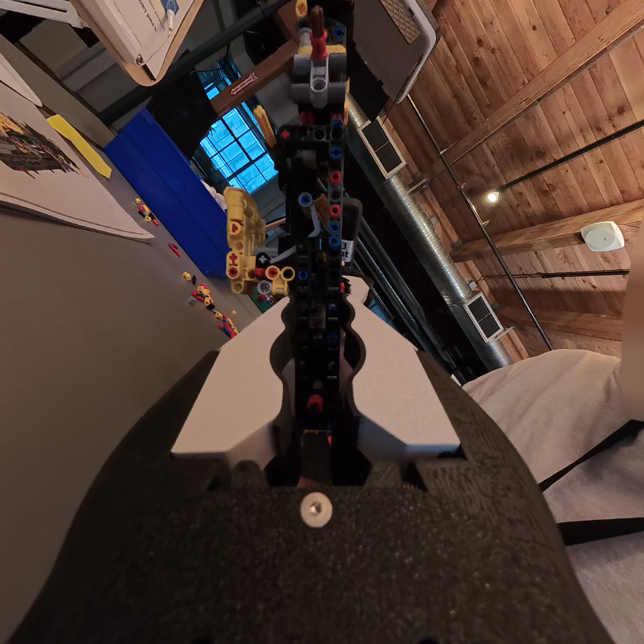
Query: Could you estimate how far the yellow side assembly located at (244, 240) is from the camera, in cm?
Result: roughly 14.2 centimetres
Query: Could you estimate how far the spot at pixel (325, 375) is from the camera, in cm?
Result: roughly 13.7 centimetres
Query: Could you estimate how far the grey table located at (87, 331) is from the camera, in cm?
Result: roughly 16.9 centimetres
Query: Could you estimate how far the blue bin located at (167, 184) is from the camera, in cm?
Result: roughly 47.2 centimetres
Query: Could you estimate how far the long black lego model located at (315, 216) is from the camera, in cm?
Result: roughly 13.0 centimetres
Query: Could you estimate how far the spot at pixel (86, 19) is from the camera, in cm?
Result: roughly 28.6 centimetres
